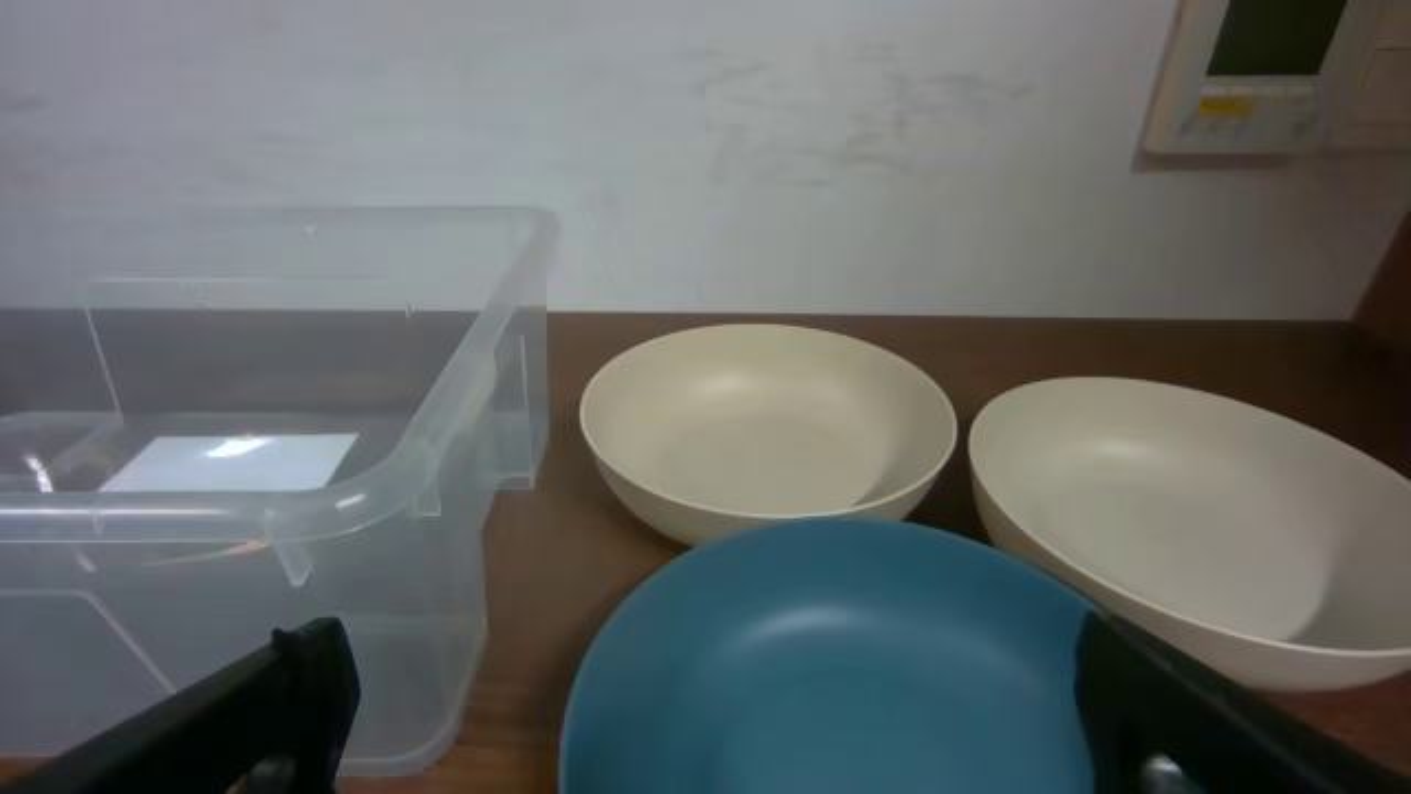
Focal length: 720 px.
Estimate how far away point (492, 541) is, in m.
0.363
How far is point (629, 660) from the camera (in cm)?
25.7
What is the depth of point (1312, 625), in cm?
31.1
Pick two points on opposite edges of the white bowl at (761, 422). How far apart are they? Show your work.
True span ≈ 19.7 cm
Edges: (593, 450), (950, 403)
Span in pixels = √((950 − 593)² + (450 − 403)²) = 360 px
